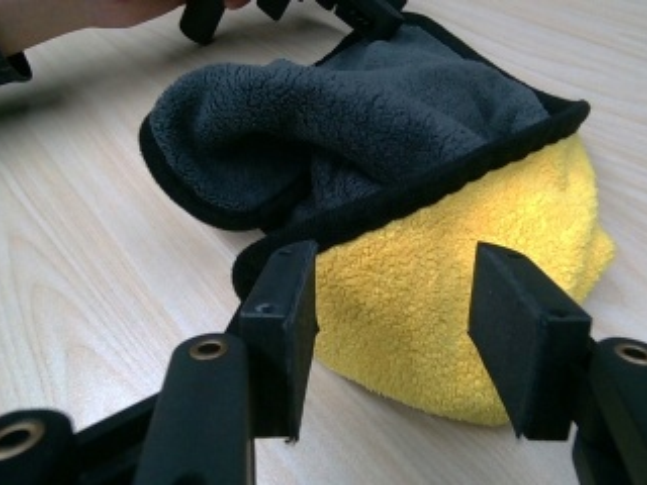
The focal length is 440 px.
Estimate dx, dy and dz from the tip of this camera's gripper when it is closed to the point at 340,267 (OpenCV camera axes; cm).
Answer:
(-1.1, -0.1, 2.1)

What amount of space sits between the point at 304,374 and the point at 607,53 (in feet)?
0.956

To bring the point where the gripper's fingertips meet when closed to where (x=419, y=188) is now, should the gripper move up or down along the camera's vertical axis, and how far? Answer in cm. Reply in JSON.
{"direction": "up", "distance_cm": 2.5}

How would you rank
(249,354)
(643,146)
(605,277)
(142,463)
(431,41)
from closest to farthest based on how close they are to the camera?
(142,463)
(249,354)
(605,277)
(643,146)
(431,41)

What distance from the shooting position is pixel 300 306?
0.247 ft

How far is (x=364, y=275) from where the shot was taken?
0.436ft

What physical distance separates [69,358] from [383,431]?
0.129 m

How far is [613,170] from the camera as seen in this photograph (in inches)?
8.00

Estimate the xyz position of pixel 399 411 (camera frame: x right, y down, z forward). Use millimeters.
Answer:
(27, 59, 151)

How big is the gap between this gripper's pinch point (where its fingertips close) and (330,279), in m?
0.024

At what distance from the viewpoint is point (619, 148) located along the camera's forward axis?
212mm

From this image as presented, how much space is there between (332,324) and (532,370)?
82 mm

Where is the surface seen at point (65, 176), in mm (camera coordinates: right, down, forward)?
(-145, -37, 256)

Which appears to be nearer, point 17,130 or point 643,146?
point 643,146

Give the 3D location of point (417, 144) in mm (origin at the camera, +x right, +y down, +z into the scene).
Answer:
(34, -35, 155)

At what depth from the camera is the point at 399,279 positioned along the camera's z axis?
132mm

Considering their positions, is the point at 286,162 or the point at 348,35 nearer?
the point at 286,162

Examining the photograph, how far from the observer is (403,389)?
0.141 meters

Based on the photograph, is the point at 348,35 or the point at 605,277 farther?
the point at 348,35

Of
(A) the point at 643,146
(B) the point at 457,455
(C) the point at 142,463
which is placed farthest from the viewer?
(A) the point at 643,146

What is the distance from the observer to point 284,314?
70 mm

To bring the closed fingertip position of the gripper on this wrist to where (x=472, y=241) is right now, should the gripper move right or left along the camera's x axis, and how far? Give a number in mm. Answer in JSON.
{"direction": "right", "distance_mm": 32}

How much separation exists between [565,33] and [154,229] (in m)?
0.282

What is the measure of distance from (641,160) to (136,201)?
256mm

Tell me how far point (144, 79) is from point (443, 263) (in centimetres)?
26.7

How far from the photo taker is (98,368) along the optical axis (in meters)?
0.178

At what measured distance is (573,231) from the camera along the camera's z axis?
145mm
